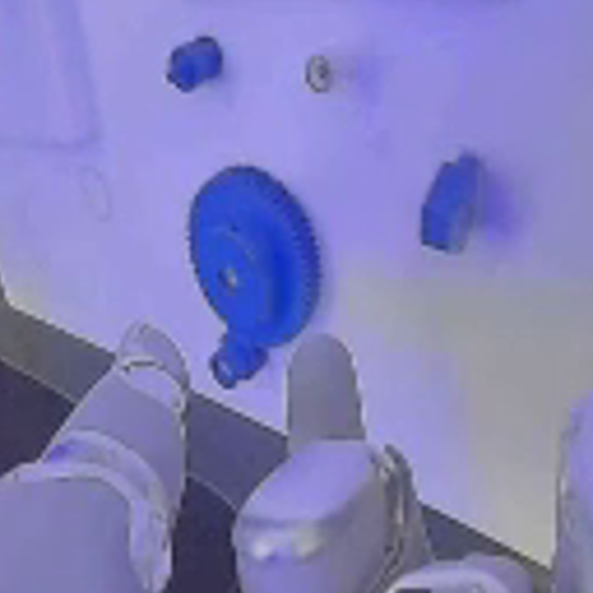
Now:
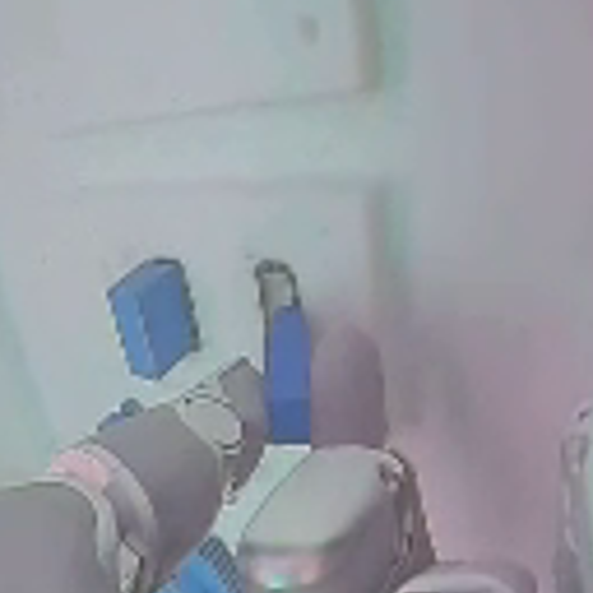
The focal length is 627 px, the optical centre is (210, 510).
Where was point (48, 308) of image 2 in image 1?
out of view
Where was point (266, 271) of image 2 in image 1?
out of view
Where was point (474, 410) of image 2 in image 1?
out of view
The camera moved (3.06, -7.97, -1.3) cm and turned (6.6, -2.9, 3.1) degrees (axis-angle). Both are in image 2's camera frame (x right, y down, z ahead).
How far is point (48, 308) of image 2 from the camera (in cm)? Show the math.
Match in image 1: out of view, so can't triangulate
Depth ≈ 22.9 cm
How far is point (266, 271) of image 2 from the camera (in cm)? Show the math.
Match in image 1: out of view, so can't triangulate
Depth ≈ 13.8 cm
